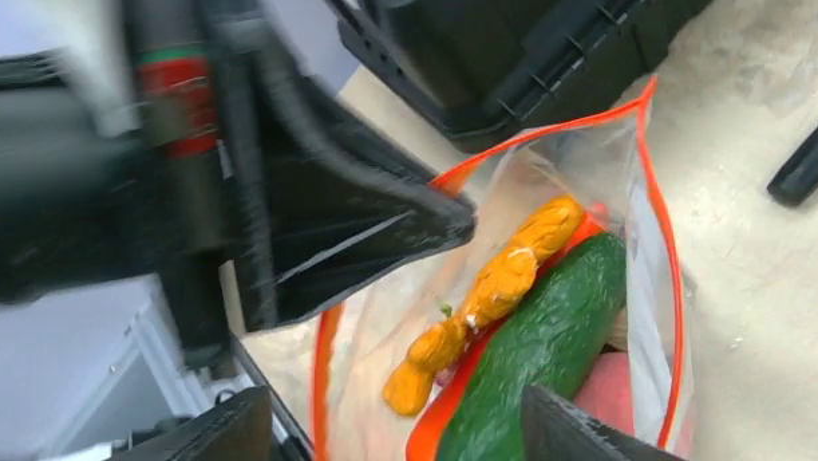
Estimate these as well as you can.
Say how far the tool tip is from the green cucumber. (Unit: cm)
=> Close to 13.5 centimetres.
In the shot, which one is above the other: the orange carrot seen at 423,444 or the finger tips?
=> The finger tips appear above the orange carrot seen at 423,444 in the shot.
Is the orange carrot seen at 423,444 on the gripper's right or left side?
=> Right, as far as I can tell.
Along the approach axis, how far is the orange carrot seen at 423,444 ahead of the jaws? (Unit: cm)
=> 6.5 centimetres forward.
